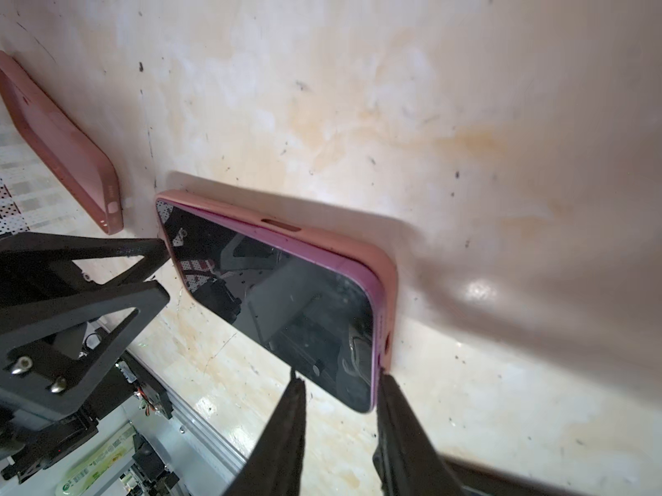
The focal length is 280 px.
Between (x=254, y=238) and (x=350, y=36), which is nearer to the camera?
(x=350, y=36)

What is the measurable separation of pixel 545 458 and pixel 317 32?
0.157m

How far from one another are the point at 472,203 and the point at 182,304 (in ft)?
0.792

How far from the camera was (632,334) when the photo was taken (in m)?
0.069

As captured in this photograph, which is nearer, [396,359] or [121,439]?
[396,359]

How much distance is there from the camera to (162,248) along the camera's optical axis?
0.191 m

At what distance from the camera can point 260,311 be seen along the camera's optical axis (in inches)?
5.39

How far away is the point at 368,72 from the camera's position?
7.8cm

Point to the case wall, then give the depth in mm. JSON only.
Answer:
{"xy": [388, 279], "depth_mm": 98}

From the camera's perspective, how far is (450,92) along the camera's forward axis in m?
0.069

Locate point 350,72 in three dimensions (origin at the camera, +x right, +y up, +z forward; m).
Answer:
(0.006, 0.049, 0.081)

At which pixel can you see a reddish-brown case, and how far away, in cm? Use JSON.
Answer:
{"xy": [54, 141], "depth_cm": 25.4}

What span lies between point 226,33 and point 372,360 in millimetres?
124

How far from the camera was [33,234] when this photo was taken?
17.1 cm

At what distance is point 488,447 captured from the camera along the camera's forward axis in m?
0.114

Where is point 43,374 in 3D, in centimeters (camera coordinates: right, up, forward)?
(-14.3, -5.9, 14.4)

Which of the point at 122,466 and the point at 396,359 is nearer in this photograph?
the point at 396,359

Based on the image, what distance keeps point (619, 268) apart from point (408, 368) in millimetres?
80

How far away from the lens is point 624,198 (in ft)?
0.193
